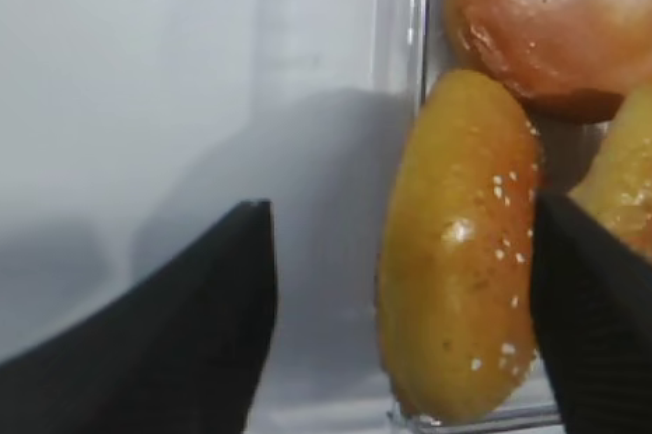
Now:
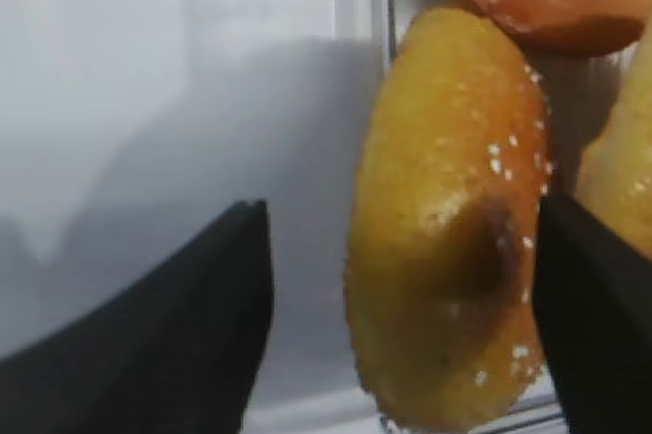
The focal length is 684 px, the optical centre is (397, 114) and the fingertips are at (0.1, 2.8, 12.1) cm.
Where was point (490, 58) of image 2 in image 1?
[499, 111]
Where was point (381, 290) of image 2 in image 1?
[403, 280]
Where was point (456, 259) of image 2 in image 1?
[464, 261]
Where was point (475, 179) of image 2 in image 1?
[481, 201]
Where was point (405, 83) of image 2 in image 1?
[432, 122]
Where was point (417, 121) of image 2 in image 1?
[440, 151]
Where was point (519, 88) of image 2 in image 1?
[520, 137]
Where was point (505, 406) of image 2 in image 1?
[494, 403]
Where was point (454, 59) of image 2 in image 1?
[470, 108]
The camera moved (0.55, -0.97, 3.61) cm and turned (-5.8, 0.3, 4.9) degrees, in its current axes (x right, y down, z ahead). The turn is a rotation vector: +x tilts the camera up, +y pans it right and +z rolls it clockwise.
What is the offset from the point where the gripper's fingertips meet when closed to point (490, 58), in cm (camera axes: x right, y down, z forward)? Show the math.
Match in image 1: (499, 111)
Lens distortion: small
With the camera's turn undone = (499, 111) rotated by (5.8, -0.3, -4.9) degrees = (492, 33)
Parallax in y = 33 − 58 = -25 px
Pixels from centre = 33 − 114 = -81 px
Depth = (focal length × move down − pixels from centre × move ahead) ÷ parallax = (684 × (-0.97) − (-81) × 3.61) ÷ (-25) = (-663.48 − (-292.41)) ÷ (-25) = -371.07 ÷ (-25) = 14.8 cm
Right of the camera = (x − centre x) × depth ÷ focal length = (490 − 397) × 14.8 ÷ 684 = 2.0 cm
Down from the camera = (y − centre y) × depth ÷ focal length = (58 − 114) × 14.8 ÷ 684 = -1.2 cm
Offset = (right, down, depth) − fingertips = (2.0, -1.2, 14.8) − (0.1, 2.8, 12.1) = (1.9, -4.0, 2.7) cm
Between the fingers? no
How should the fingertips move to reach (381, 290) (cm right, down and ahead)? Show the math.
Match in image 1: (403, 280)
Lens distortion: small
With the camera's turn undone = (403, 280) rotated by (5.8, -0.3, -4.9) degrees = (410, 207)
Parallax in y = 207 − 290 = -83 px
Pixels from centre = 207 − 114 = 93 px
Depth = (focal length × move down − pixels from centre × move ahead) ÷ parallax = (684 × (-0.97) − 93 × 3.61) ÷ (-83) = (-663.48 − 335.73) ÷ (-83) = -999.21 ÷ (-83) = 12.0 cm
Right of the camera = (x − centre x) × depth ÷ focal length = (381 − 397) × 12.0 ÷ 684 = -0.3 cm
Down from the camera = (y − centre y) × depth ÷ focal length = (290 − 114) × 12.0 ÷ 684 = 3.1 cm
Offset = (right, down, depth) − fingertips = (-0.3, 3.1, 12.0) − (0.1, 2.8, 12.1) = (-0.4, 0.3, -0.1) cm
Between the fingers? yes
